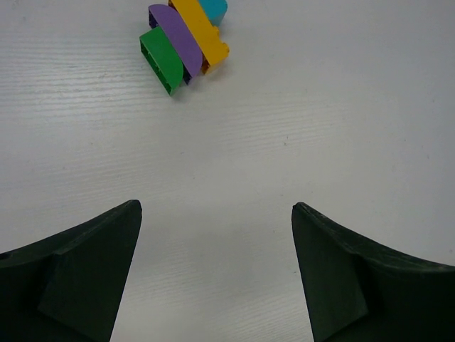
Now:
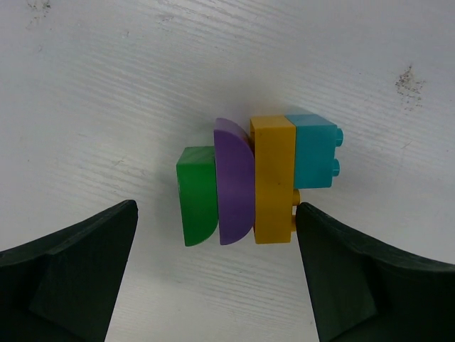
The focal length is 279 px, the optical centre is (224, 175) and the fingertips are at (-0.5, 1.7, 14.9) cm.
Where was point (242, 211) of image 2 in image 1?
[191, 46]
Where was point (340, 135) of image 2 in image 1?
out of view
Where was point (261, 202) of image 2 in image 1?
[197, 36]
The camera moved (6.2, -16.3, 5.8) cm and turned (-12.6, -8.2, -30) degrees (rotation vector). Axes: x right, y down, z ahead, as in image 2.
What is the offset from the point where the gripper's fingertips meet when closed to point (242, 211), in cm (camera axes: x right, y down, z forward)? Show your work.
Match in image 1: (191, 46)
Lens distortion: small
With the camera's turn undone = (191, 46) rotated by (12.6, 8.2, 30) degrees = (325, -26)
Shift in y = -26 - 211 = -237 px
Pixels from centre = -26 - 175 = -201 px
Depth = (focal length * move down - pixels from centre * move ahead) / shift = (279 * (-16.3) - (-201) * 5.8) / (-237) = (-4547.7 - (-1165.8)) / (-237) = -3381.9 / (-237) = 14.3 cm
Right of the camera = (x - centre x) * depth / focal length = (242 - 224) * 14.3 / 279 = 0.9 cm
Down from the camera = (y - centre y) * depth / focal length = (211 - 175) * 14.3 / 279 = 1.8 cm
Offset = (right, down, depth) - fingertips = (0.9, 1.8, 14.3) - (-0.5, 1.7, 14.9) = (1.4, 0.1, -0.6) cm
Between the fingers? yes
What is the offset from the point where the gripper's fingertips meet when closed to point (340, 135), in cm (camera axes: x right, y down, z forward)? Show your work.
Match in image 1: out of view, so can't triangulate
Depth ≈ 13.8 cm
Right of the camera = (x - centre x) * depth / focal length = (340 - 224) * 13.8 / 279 = 5.7 cm
Down from the camera = (y - centre y) * depth / focal length = (135 - 175) * 13.8 / 279 = -2.0 cm
Offset = (right, down, depth) - fingertips = (5.7, -2.0, 13.8) - (-0.5, 1.7, 14.9) = (6.2, -3.7, -1.1) cm
Between the fingers? no
